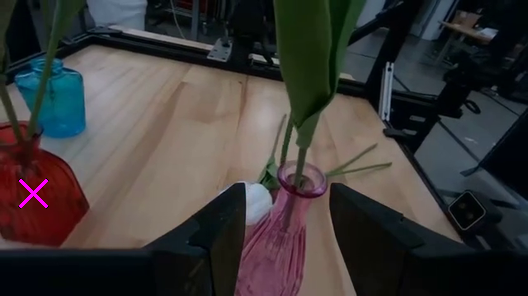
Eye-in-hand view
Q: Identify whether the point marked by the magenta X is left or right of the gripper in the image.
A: left
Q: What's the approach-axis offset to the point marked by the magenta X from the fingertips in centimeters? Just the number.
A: 10.6
